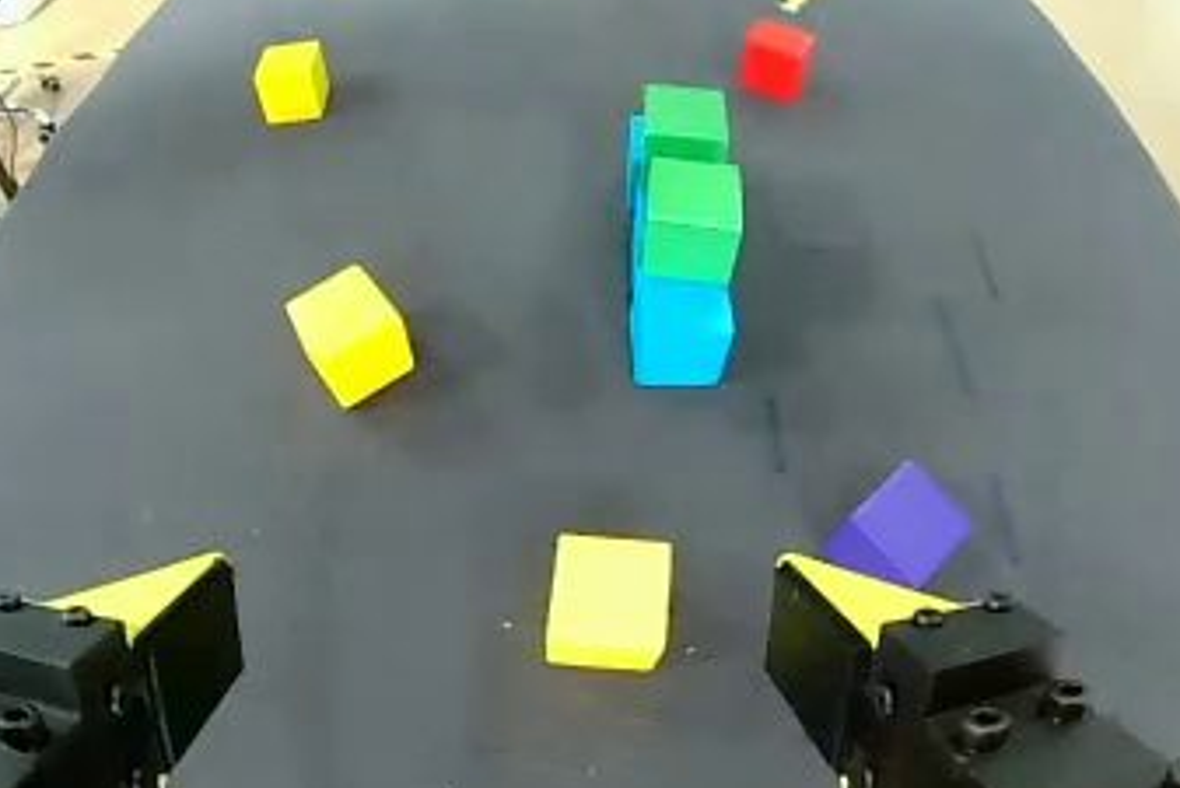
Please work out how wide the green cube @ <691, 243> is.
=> 3.0 centimeters
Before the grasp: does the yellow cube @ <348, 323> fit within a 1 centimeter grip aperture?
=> nope
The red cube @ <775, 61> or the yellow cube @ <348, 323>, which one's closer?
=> the yellow cube
